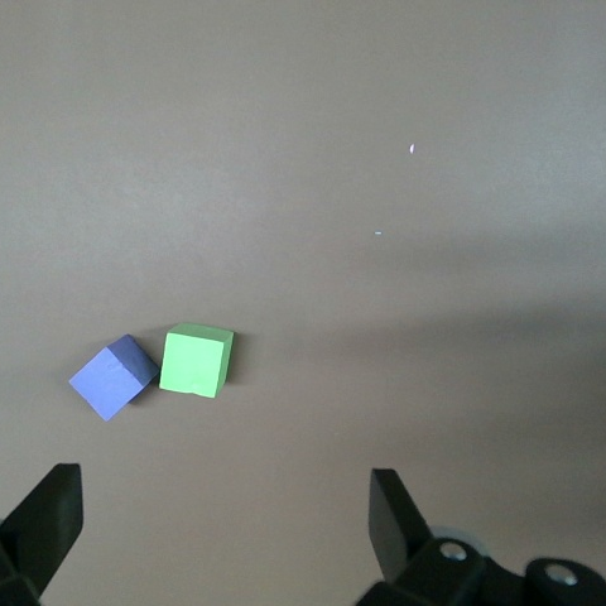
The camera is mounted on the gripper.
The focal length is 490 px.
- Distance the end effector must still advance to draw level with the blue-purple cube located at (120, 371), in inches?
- 13.5 inches.
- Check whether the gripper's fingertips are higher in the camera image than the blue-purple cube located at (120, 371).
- No.
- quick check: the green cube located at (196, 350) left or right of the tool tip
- Left.
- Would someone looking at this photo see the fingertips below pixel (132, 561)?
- No.
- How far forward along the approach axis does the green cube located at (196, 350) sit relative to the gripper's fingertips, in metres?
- 0.334 metres.
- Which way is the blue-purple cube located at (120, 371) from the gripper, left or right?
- Left.
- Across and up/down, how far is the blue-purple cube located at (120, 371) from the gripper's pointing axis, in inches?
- Left: 5.2 inches / down: 1.3 inches.
